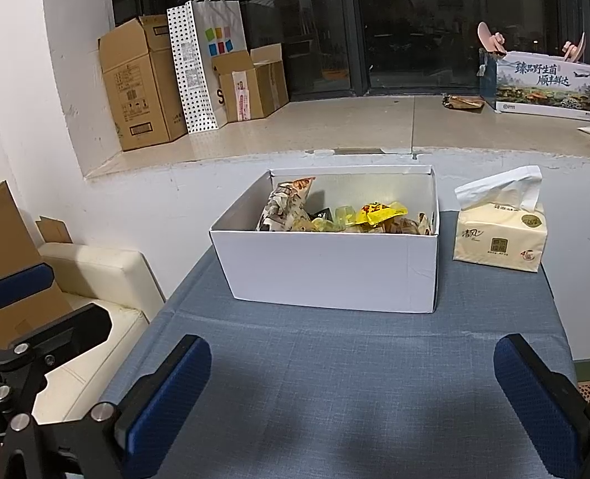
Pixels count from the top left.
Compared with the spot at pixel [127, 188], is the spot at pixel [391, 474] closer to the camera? yes
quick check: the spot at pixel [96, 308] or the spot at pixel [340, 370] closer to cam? Looks like the spot at pixel [96, 308].
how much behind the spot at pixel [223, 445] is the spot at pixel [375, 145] Depth difference is 28.5 cm.
